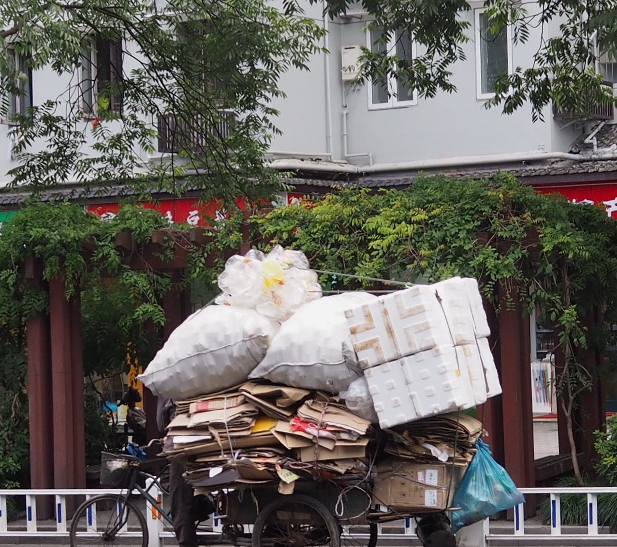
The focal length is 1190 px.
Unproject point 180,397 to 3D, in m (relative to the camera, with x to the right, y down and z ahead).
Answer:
(-0.95, 0.92, 8.82)

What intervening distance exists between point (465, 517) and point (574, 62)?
7862 mm

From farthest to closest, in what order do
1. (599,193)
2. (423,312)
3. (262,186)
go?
(599,193) > (262,186) > (423,312)

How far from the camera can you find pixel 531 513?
38.3 ft

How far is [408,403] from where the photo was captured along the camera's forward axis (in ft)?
26.5

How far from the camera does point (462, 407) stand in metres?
7.98

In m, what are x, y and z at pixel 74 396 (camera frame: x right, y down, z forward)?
(-2.51, 1.32, 12.76)

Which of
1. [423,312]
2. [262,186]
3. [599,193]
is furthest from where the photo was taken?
[599,193]

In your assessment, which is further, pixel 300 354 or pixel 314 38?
pixel 314 38

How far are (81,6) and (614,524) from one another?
26.0ft

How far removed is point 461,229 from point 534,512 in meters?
2.92

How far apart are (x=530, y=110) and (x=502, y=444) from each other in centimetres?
1070

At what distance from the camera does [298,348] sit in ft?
27.5

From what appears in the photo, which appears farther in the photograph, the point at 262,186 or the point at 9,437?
the point at 262,186

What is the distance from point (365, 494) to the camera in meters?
8.50

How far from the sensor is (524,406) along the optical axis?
471 inches

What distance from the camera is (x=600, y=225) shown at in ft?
41.6

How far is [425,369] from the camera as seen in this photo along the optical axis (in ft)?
26.4

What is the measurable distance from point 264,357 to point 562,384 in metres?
4.93

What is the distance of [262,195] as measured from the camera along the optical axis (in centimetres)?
1560

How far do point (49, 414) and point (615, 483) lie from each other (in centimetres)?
595

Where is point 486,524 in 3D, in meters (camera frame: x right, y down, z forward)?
(1.40, 1.97, 9.27)

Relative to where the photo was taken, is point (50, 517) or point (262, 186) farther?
point (262, 186)
